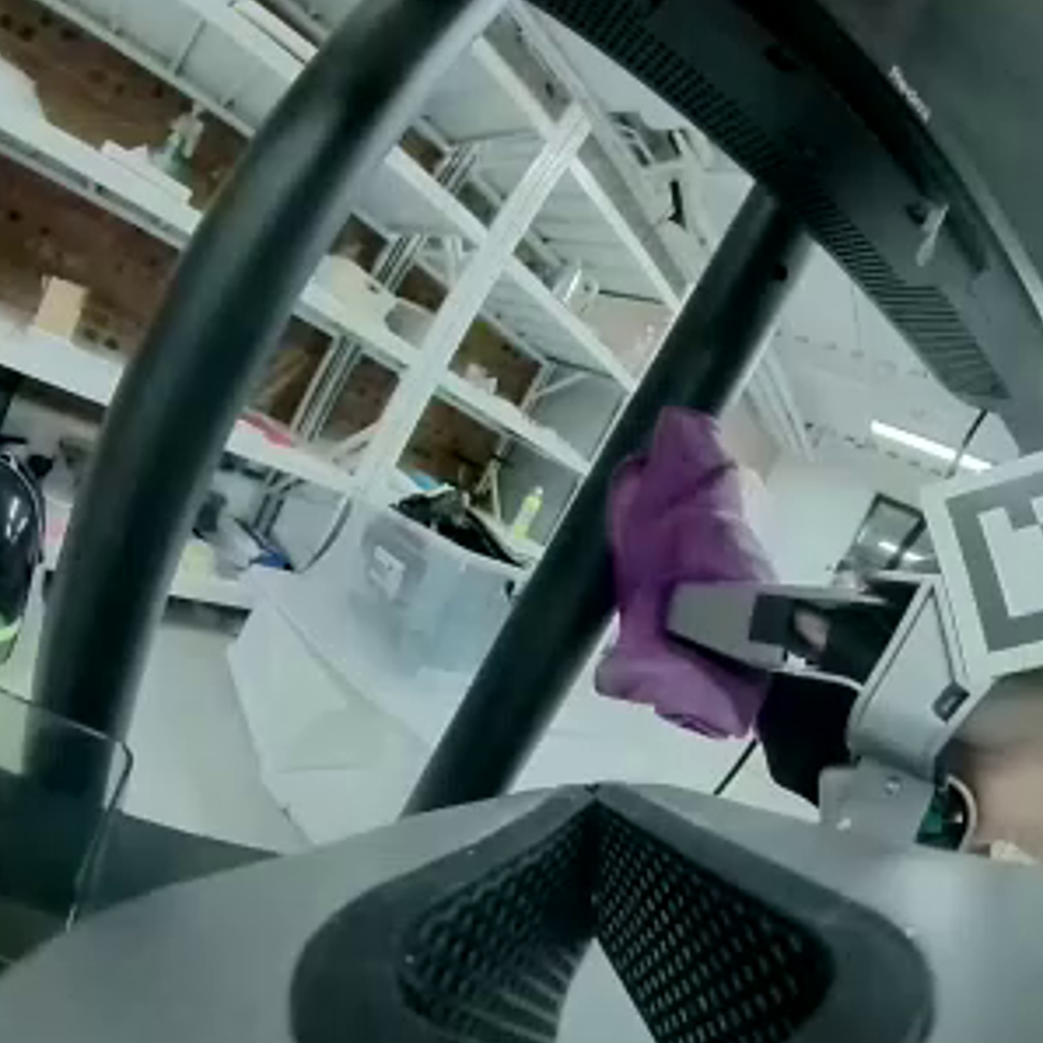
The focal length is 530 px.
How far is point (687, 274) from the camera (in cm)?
293.2
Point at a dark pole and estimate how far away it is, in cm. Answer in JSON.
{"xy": [715, 344], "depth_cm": 25.2}
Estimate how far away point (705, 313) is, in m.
0.255
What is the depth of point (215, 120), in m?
1.224
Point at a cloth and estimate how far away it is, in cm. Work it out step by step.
Position in the image: (677, 498)
Endpoints: (615, 567), (775, 579)
Apparent size = sqrt((775 - 615)^2 + (579 - 567)^2) = 160 px
True size: about 7.6 cm
Depth = focal length * true size / apparent size = 530 * 7.6 / 160 = 25.2 cm
